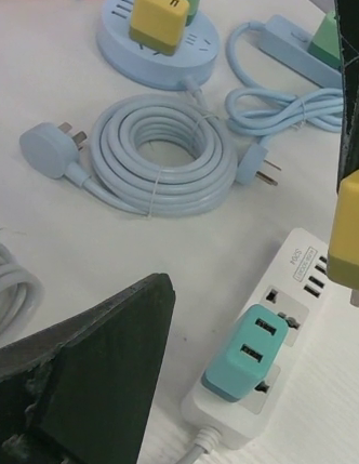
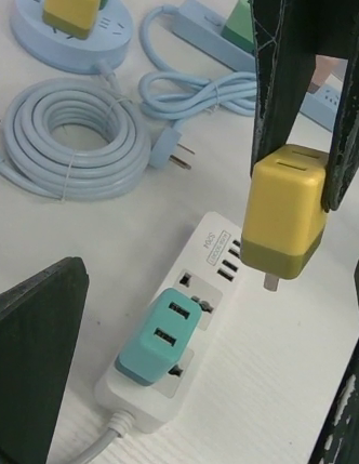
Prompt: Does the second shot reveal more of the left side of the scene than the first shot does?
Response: No.

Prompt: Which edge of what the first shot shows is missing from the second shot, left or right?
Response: Left.

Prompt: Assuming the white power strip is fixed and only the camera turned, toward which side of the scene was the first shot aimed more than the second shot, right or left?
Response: Left.

